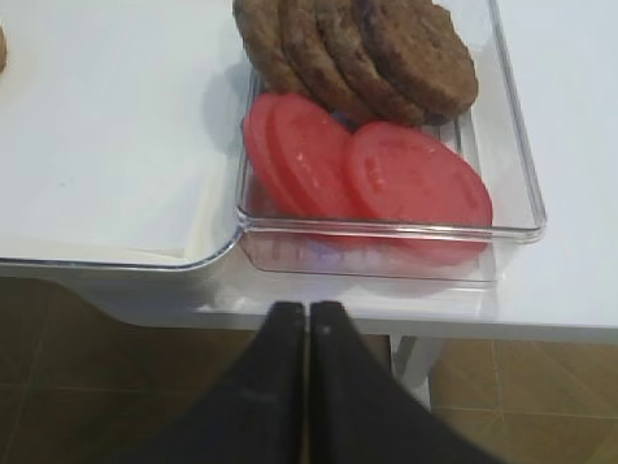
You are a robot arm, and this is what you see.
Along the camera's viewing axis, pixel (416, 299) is 30.3 centimetres out.
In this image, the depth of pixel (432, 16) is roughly 36.7 centimetres.
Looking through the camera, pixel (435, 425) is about 7.5 centimetres away.
